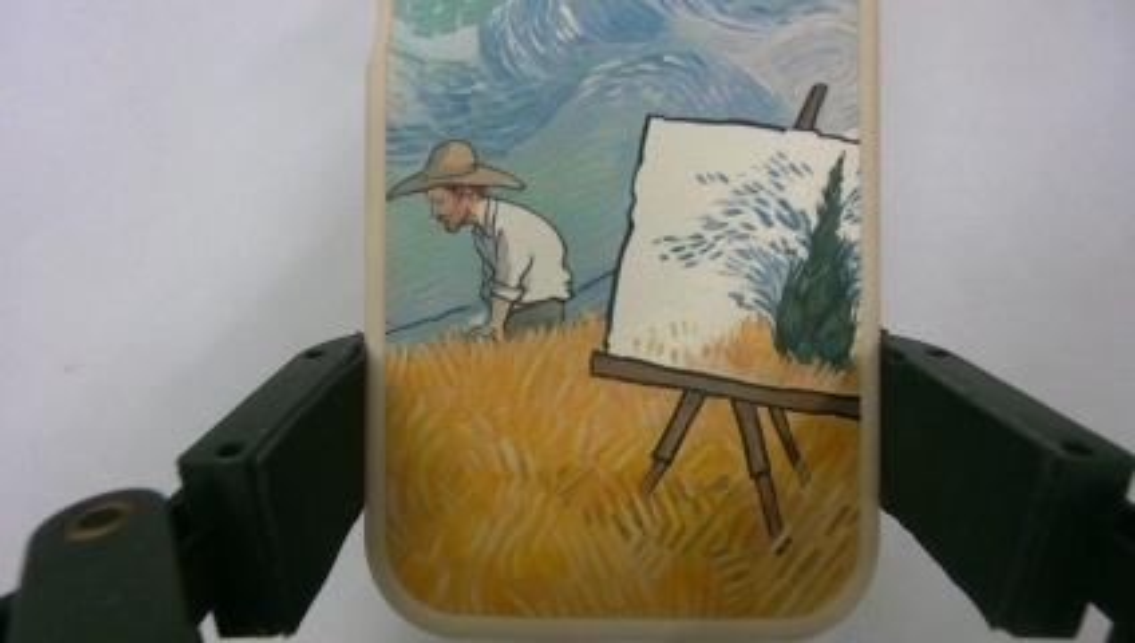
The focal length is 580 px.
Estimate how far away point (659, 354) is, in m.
0.080
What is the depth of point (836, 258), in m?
0.081
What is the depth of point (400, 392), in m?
0.081
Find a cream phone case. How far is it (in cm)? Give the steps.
Position in the image: (625, 146)
Edges: (370, 318), (876, 318)
Apparent size = 876 − 370 = 506 px
True size ≈ 7.1 cm
Distance from the camera = focal length × true size ÷ apparent size = 580 × 7.1 ÷ 506 = 8.1 cm
